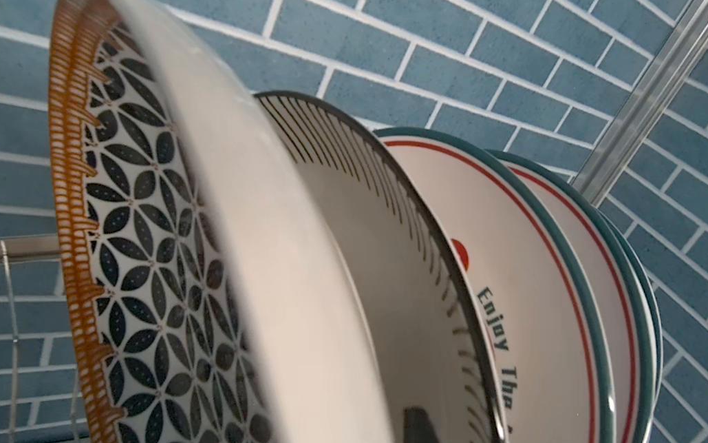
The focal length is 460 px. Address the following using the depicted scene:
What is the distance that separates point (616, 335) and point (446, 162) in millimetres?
97

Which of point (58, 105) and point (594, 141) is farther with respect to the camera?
point (594, 141)

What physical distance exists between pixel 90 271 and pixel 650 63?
0.632 m

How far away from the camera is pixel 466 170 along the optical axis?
208 mm

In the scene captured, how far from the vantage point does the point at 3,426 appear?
0.466 m

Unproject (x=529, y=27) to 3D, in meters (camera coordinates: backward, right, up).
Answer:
(-0.437, 0.176, 0.181)

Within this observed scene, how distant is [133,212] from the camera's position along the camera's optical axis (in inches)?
7.69

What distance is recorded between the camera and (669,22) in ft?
1.706

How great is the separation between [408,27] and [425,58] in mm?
37

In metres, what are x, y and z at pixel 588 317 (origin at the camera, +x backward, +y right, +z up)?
(-0.185, 0.093, -0.034)

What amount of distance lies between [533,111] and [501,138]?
1.87 inches

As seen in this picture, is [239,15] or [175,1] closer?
[175,1]

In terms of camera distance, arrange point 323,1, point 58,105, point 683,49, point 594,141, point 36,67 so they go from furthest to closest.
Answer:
1. point 594,141
2. point 683,49
3. point 323,1
4. point 36,67
5. point 58,105

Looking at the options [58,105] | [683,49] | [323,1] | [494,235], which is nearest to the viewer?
[58,105]

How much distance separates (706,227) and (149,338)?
1.946 ft

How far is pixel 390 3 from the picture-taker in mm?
362

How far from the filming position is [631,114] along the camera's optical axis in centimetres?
57.8

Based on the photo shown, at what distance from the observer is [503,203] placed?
0.205 metres

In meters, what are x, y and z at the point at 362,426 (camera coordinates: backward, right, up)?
(-0.070, 0.001, -0.027)

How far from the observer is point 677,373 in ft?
1.812

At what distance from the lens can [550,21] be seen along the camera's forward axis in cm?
44.4

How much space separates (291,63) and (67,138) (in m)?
0.203

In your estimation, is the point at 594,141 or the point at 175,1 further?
the point at 594,141
